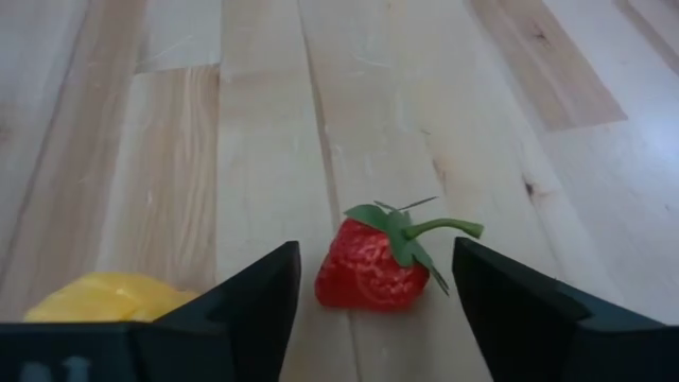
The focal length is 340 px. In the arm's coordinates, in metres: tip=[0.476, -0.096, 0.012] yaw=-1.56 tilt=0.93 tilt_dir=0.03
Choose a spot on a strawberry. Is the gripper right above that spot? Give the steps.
Strawberry: at (373, 266)
Spot straight below the gripper: (374, 254)
Error right in the picture ≈ -0.001 m
Error up in the picture ≈ -0.009 m
Picture right, in the arm's axes = (cos(yaw), sin(yaw)) = (cos(-1.56), sin(-1.56)) = (0.011, -1.000)
Picture up, in the arm's axes = (-sin(yaw), cos(yaw)) = (1.000, 0.011)
Move = error right * picture right + error up * picture up = -0.001 * (0.011, -1.000) + (-0.009) * (1.000, 0.011) = (-0.009, 0.001) m
Goal = tip + move = (0.476, -0.096) + (-0.009, 0.001) = (0.467, -0.095) m
Length of the move = sqrt((-0.009)^2 + 0.001^2) = 0.009 m
Lined up (within 0.02 m)? 0.009 < 0.02, so yes
